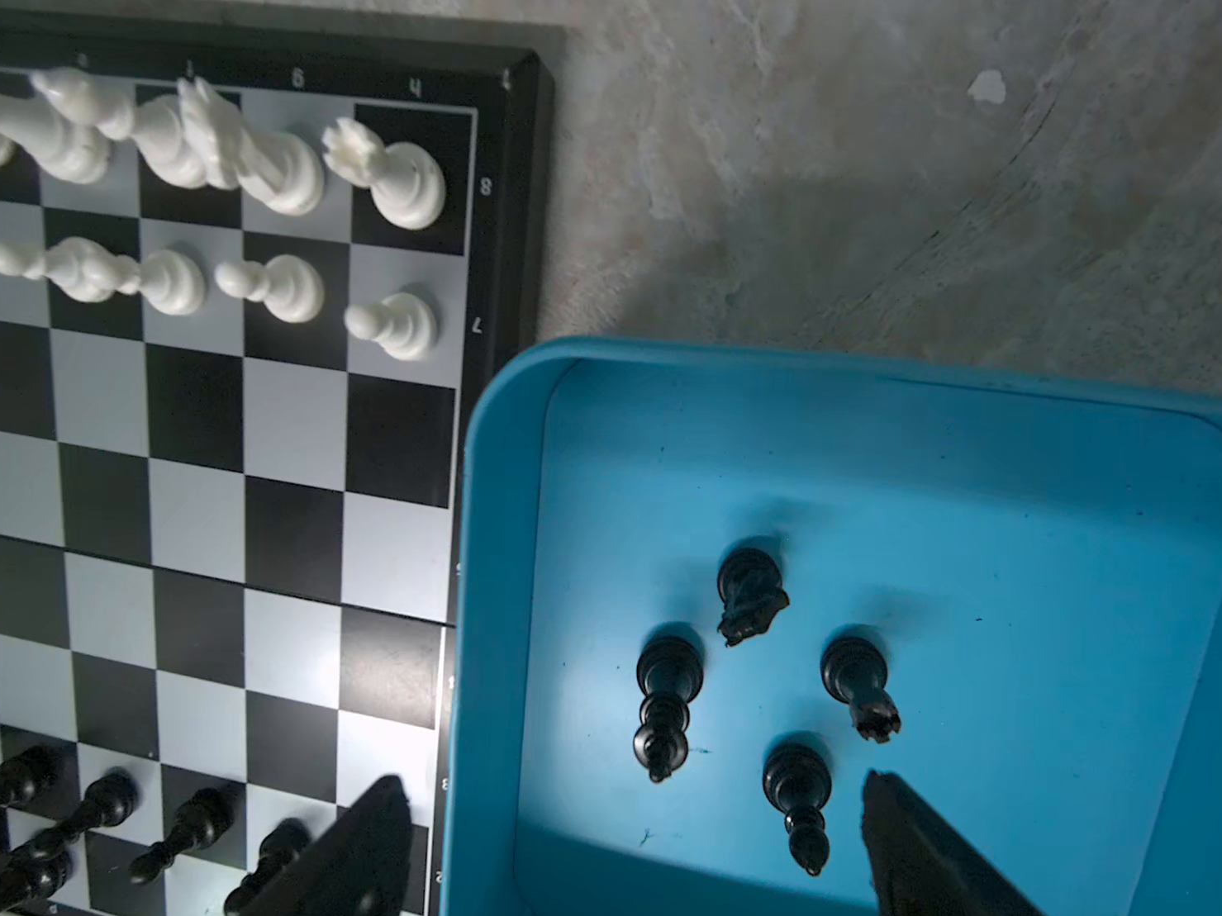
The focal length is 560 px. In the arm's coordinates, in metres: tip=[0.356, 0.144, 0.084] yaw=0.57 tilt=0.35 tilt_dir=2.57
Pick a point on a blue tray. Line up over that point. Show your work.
Blue tray: pixel (1021, 514)
Going straight down, the gripper lands at: (662, 634)
Offset right in the image ≈ 0.094 m
Offset up in the image ≈ 0.035 m
Image right, in the arm's axes = (cos(yaw), sin(yaw)) = (cos(0.57), sin(0.57)) = (0.842, 0.540)
Image up, in the arm's axes = (-sin(yaw), cos(yaw)) = (-0.540, 0.842)
Move = offset right * image right + offset up * image up = 0.094 * (0.842, 0.540) + 0.035 * (-0.540, 0.842) = (0.060, 0.080) m
New position = tip + move = (0.356, 0.144) + (0.060, 0.080) = (0.416, 0.224) m
Length of the move = sqrt(0.060^2 + 0.080^2) = 0.100 m
Lined up before moving (within 0.02 m)? 0.100 >= 0.02, so no
